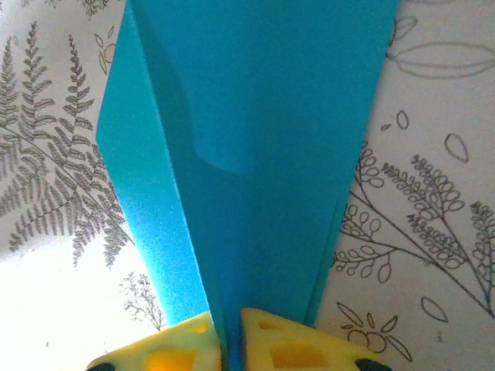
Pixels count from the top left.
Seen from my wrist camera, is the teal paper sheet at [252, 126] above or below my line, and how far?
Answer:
Shift 0.053 m up to line up.
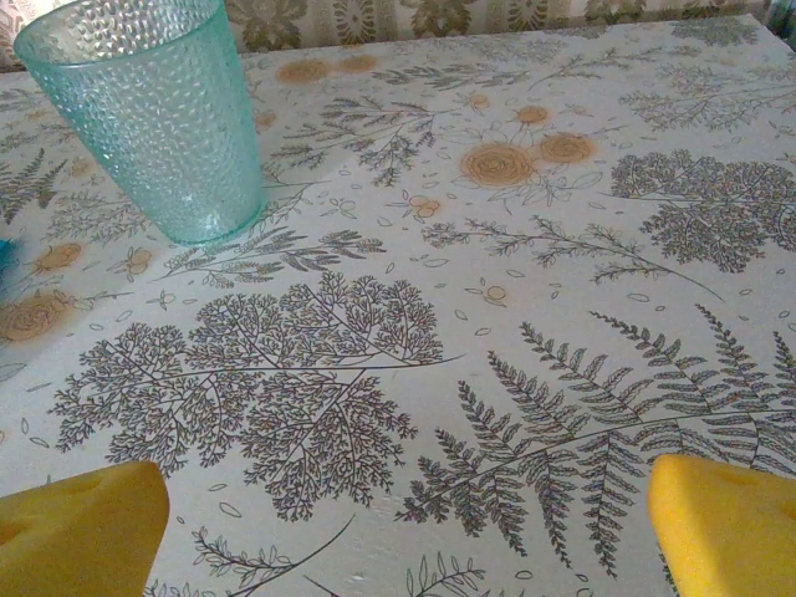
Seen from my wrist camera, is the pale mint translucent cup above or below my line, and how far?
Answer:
Shift 0.058 m up to line up.
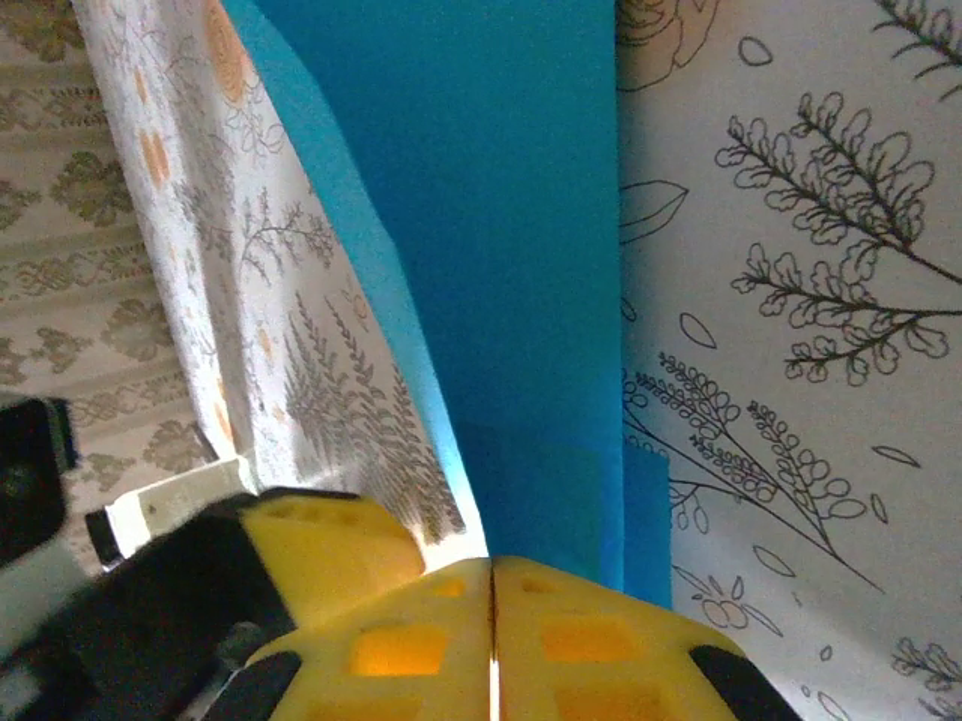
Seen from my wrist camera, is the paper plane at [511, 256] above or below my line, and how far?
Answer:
Shift 0.049 m up to line up.
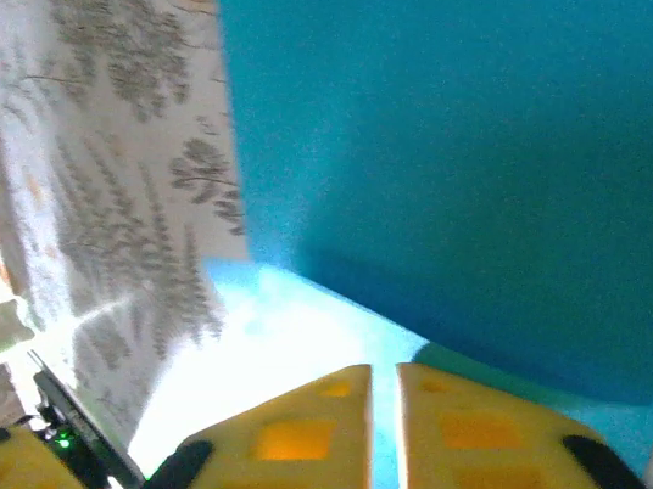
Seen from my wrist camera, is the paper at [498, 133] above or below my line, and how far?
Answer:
Shift 0.051 m up to line up.
